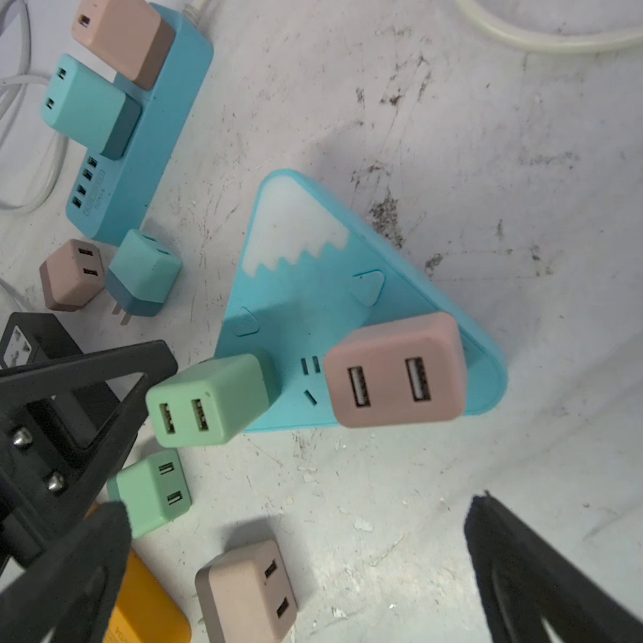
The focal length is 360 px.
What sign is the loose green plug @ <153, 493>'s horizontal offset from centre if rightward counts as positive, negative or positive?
Negative.
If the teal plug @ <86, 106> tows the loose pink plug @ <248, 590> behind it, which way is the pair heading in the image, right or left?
Left.
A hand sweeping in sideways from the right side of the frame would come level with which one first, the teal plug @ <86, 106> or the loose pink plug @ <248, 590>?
The loose pink plug.
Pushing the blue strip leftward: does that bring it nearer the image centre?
No.
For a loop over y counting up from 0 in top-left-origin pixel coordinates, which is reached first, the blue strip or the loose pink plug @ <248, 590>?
The blue strip.
